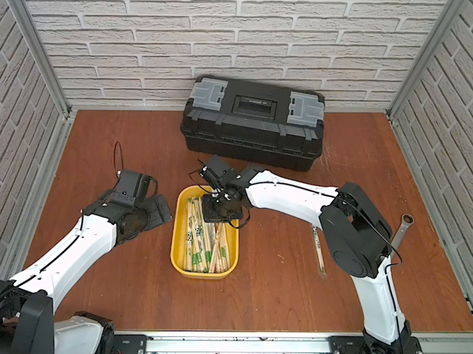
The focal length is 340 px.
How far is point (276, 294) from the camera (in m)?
0.844
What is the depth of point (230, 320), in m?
0.804
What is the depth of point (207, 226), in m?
0.928
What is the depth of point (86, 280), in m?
0.861
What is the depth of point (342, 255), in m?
0.546
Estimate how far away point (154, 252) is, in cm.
90.9
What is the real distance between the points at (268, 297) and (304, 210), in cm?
36.0
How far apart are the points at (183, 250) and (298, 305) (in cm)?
31.0
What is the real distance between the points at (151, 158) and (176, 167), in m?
0.086
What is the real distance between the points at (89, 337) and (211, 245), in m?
0.360
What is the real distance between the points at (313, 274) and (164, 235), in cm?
39.8
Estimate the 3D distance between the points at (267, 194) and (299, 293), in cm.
35.4
